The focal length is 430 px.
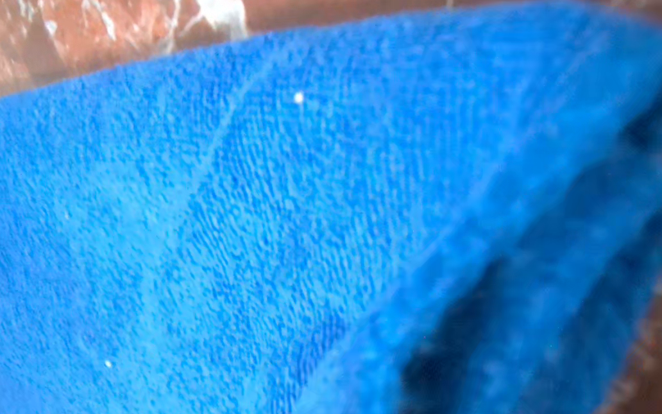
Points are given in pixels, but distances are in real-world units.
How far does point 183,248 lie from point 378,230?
0.164 feet

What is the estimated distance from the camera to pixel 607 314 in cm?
6.3

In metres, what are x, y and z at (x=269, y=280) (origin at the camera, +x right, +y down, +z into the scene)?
(-0.013, 0.015, 0.089)

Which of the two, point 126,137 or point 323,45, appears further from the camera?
point 126,137

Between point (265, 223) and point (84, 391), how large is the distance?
0.10 metres

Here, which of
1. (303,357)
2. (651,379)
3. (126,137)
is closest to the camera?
(651,379)

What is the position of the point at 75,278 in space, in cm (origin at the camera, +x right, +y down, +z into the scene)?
(-8.0, 2.1, 12.9)

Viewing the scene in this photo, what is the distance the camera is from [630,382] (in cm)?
6.4

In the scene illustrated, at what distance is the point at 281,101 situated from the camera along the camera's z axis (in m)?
0.08

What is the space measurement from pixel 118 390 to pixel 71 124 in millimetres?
74

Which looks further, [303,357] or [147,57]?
[147,57]

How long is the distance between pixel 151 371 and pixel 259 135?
0.07 meters

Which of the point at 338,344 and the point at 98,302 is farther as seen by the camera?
the point at 98,302

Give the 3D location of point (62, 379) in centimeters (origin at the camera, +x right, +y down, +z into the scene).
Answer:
(-9.6, 5.7, 14.1)

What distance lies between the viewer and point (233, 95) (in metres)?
0.09

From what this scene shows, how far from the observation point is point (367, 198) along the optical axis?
3.04 inches

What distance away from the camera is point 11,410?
167mm

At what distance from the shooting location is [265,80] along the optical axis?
85mm

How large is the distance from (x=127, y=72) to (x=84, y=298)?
0.217 feet

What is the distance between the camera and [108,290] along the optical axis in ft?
0.40

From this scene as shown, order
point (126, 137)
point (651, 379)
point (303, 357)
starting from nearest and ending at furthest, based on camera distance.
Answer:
point (651, 379) < point (303, 357) < point (126, 137)

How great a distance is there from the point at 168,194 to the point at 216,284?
2.4 centimetres

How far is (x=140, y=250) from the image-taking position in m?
0.11
